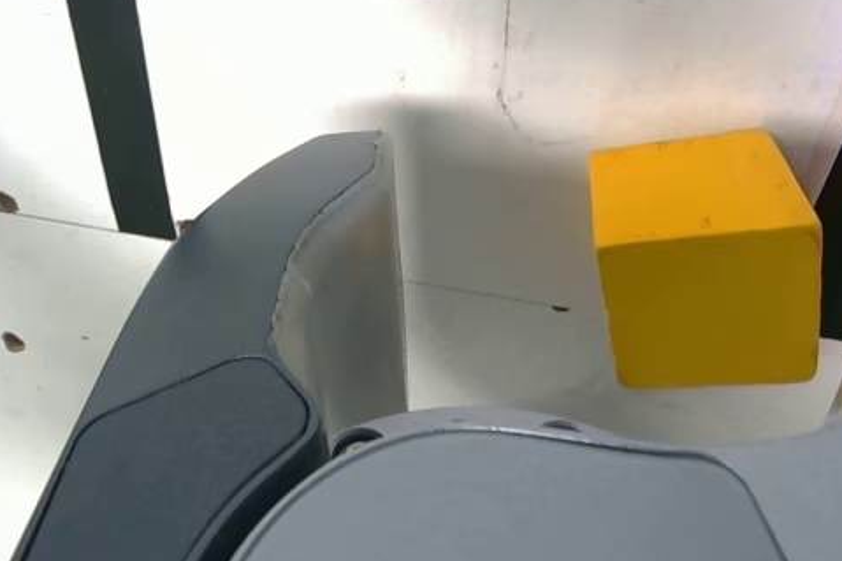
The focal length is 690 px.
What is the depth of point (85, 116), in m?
0.194
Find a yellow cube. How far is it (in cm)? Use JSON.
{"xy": [705, 255], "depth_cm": 13.2}
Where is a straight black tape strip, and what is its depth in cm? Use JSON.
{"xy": [92, 7], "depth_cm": 17.5}
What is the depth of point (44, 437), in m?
0.288
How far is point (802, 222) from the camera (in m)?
0.125
